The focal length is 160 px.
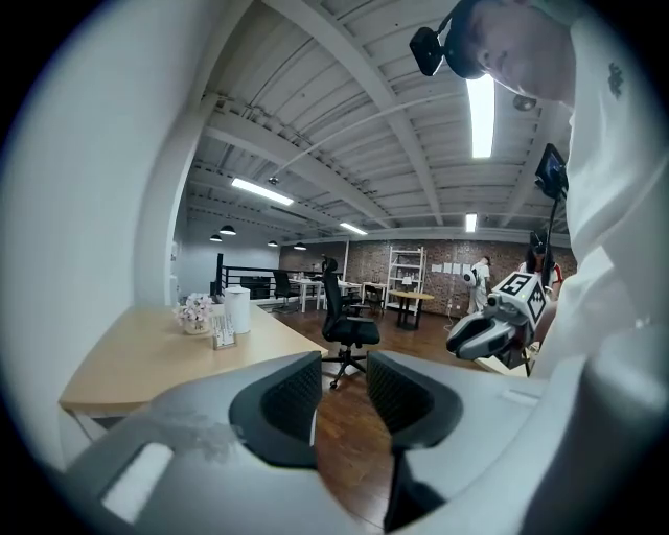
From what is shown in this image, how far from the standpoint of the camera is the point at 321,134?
176.5cm

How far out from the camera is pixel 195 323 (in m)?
0.537

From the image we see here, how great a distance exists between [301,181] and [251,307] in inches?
116.78

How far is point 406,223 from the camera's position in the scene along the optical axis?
4.642 metres

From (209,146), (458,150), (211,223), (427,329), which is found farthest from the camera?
(211,223)

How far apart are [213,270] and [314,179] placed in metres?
4.635

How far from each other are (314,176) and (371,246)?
10.931 feet

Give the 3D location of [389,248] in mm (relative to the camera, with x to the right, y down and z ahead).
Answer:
(1641, -695, 4837)

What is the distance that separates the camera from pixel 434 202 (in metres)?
2.663

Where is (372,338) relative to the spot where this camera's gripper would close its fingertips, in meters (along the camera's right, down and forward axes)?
(0.304, 0.552, 1.212)

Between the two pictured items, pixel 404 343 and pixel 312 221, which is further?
pixel 312 221

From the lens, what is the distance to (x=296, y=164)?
2.087 metres

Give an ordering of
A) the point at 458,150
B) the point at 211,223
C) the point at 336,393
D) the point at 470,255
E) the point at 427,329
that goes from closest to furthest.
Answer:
the point at 336,393 → the point at 458,150 → the point at 427,329 → the point at 470,255 → the point at 211,223

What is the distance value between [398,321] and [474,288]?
194.7cm

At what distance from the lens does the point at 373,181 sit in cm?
283.4

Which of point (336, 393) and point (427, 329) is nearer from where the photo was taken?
point (336, 393)

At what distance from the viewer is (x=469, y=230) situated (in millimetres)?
2877

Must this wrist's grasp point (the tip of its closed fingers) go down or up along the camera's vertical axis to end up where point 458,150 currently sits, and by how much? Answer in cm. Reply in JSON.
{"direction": "up", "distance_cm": 169.4}

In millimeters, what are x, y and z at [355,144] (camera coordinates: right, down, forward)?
(269, -1837, 1947)

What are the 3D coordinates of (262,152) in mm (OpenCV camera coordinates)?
(-986, -1566, 1690)

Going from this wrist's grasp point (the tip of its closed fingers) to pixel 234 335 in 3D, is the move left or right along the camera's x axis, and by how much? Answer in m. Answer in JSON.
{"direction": "left", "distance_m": 0.444}

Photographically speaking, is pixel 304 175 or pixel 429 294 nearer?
pixel 304 175

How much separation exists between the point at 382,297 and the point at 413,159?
3707 mm

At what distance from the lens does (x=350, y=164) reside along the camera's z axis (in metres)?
2.429

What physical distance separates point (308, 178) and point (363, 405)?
3.050m

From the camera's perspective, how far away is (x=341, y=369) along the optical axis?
4.505 feet

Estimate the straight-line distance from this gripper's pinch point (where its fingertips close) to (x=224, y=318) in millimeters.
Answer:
663
